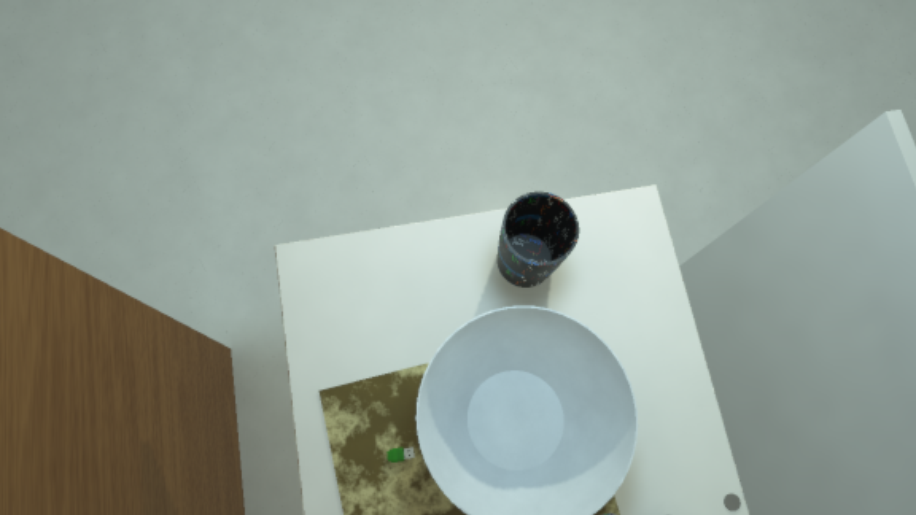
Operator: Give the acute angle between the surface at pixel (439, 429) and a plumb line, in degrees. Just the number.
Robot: 30
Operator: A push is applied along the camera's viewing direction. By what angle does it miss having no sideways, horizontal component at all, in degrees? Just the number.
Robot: 16
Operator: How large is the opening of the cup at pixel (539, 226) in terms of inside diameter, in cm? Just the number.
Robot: 7.9
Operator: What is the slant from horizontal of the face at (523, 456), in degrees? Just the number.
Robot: 0
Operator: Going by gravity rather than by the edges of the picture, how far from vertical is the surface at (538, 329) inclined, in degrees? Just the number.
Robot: 27
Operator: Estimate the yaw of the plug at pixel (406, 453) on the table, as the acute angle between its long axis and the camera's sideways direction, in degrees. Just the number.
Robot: 9
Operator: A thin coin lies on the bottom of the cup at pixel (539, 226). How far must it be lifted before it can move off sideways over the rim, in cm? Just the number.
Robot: 12.8
